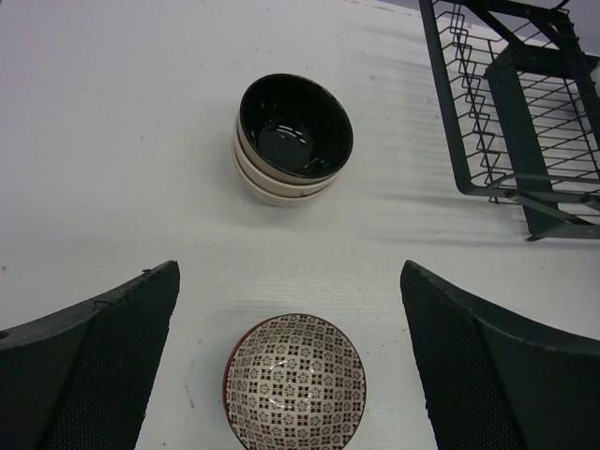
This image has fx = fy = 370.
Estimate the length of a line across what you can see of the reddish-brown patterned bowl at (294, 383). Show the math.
True size ≈ 11.6 cm
Opposite edges: (223, 382), (365, 382)
Apparent size = 365 - 223 = 142 px
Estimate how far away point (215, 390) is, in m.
0.343
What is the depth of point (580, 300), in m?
0.491
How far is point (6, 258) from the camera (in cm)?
33.7
